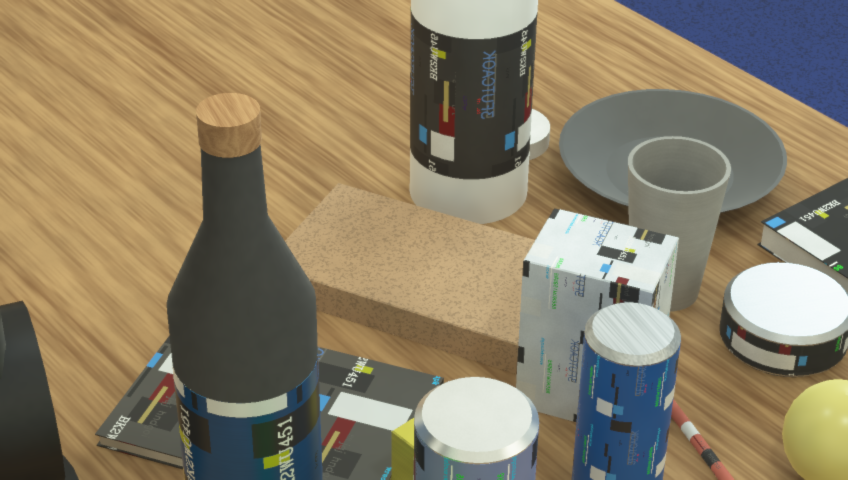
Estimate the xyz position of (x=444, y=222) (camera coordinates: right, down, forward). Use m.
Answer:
(0.014, -0.012, 1.194)

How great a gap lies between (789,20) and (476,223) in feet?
7.395

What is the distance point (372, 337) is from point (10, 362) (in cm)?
30.7

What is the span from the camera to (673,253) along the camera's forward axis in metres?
1.025

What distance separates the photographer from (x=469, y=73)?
116.0cm

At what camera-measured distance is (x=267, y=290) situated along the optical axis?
0.834 meters

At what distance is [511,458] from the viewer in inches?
34.47

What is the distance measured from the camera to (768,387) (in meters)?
1.097

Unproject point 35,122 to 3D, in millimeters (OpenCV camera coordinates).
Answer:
(-307, -93, 1340)

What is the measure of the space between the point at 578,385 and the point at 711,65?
46.3 centimetres

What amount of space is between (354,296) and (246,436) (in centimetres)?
27.1

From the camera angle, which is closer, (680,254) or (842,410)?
(842,410)

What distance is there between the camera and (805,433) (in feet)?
3.252

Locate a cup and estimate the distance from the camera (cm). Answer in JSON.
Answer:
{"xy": [679, 207], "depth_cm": 109.5}

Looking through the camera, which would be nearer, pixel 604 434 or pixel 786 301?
pixel 604 434

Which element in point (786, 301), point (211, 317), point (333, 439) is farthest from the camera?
point (786, 301)

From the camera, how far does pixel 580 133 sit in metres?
1.302

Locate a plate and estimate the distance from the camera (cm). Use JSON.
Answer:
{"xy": [665, 113], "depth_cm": 133.4}

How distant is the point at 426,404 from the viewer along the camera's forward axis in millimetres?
900
